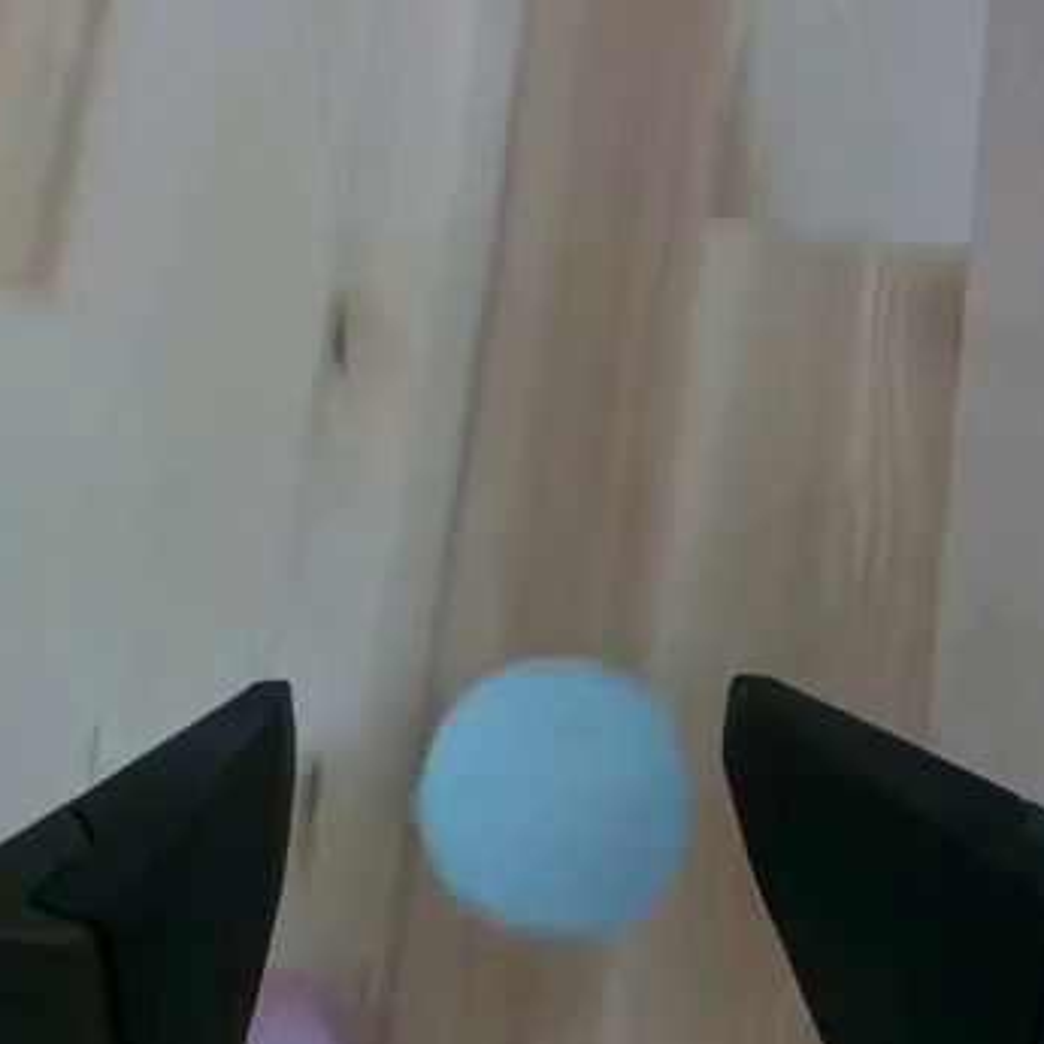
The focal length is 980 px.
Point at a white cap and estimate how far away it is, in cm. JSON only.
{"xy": [546, 794], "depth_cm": 9.4}
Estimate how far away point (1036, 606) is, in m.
0.152
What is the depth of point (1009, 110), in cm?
16.4
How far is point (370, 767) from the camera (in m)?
0.156
